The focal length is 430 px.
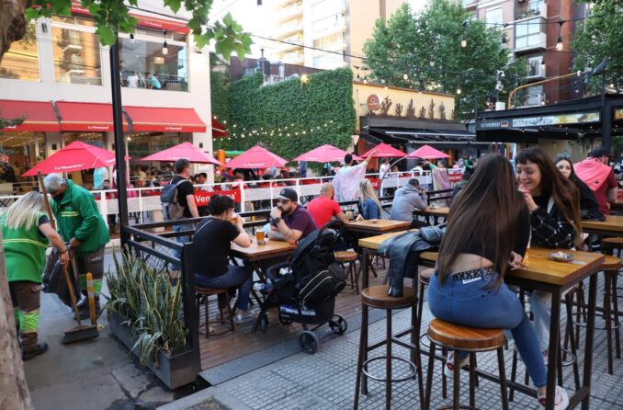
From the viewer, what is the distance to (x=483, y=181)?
7.74 ft

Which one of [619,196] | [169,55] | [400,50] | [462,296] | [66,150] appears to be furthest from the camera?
[400,50]

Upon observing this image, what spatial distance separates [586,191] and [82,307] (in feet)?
19.4

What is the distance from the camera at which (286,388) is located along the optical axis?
11.3ft

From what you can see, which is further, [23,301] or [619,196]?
[619,196]

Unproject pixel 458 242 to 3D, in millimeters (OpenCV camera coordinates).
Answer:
(795, 202, 2354)

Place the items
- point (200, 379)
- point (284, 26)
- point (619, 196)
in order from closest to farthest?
point (200, 379), point (619, 196), point (284, 26)

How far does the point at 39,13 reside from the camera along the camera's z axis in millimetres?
3754

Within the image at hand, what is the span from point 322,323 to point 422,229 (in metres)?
1.71

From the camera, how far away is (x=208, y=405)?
3270mm

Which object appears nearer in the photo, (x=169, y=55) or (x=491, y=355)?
(x=491, y=355)

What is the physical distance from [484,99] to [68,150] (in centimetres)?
2658

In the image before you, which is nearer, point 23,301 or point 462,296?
point 462,296

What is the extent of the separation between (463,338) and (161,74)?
17684 millimetres

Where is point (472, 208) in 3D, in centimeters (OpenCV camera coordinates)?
(87, 2, 234)

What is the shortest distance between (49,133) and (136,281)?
1340cm

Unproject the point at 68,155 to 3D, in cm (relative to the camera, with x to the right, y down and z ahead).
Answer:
(-557, -113, 995)

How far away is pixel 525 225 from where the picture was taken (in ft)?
7.79

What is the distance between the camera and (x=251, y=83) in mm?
25359

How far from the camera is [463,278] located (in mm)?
2350

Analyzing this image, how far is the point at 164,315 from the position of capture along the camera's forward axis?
12.1 feet

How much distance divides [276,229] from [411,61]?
2633cm

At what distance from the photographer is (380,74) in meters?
30.0
